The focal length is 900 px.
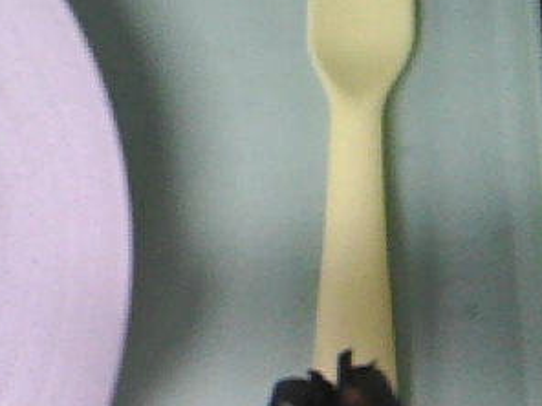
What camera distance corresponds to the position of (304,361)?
0.212 m

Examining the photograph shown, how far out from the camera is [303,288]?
0.214 meters

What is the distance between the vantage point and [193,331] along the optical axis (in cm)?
21.6

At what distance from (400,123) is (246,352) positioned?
2.58 inches

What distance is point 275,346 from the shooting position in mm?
213

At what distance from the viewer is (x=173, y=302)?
217 millimetres

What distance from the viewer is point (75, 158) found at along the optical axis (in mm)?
213

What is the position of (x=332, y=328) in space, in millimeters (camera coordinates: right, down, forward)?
(14, 29, 208)

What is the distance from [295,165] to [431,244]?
0.037m

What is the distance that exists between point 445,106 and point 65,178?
92 mm

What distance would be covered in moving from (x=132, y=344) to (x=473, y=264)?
0.273 feet

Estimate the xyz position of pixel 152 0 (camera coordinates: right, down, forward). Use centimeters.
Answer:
(-2.9, -4.9, 22.2)

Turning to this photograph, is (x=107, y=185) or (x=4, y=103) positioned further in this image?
(x=4, y=103)

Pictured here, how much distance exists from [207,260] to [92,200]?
0.031 m

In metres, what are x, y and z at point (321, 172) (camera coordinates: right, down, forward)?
(0.012, -0.007, 0.215)

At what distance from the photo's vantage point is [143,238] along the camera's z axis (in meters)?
0.219

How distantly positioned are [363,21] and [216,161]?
0.159 feet

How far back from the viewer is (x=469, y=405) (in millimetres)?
207

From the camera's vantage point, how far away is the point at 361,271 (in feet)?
0.676
